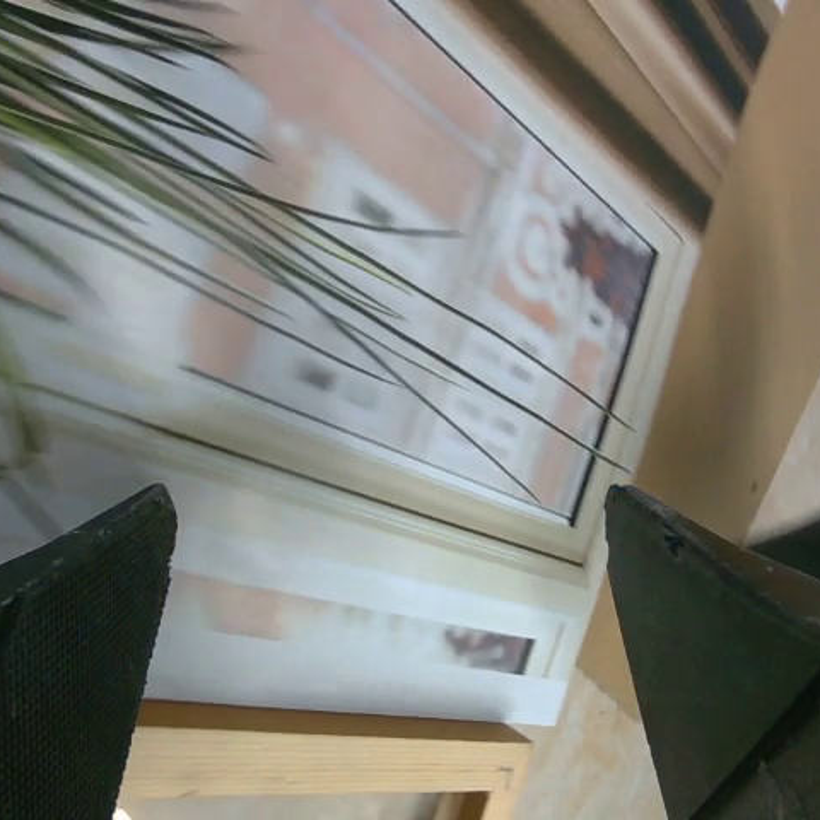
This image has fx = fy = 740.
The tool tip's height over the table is 3.7 cm.
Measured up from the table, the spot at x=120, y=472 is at 0.0 cm.
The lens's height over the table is 14.8 cm.
